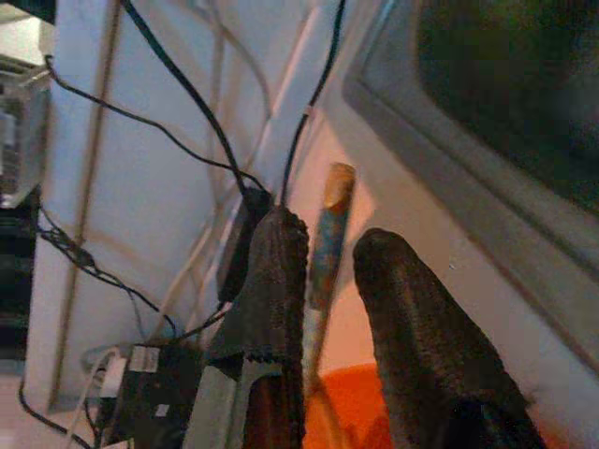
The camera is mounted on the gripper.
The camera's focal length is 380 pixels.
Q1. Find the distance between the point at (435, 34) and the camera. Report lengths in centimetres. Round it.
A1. Roughly 26 cm.

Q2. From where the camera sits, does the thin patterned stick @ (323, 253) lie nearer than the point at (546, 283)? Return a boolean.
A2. True

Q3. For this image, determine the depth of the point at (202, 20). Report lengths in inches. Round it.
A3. That's 13 in.

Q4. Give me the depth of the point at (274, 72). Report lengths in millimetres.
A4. 375 mm.

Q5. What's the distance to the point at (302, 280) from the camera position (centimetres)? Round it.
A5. The depth is 8 cm.

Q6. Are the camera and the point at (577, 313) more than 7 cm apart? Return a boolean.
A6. True

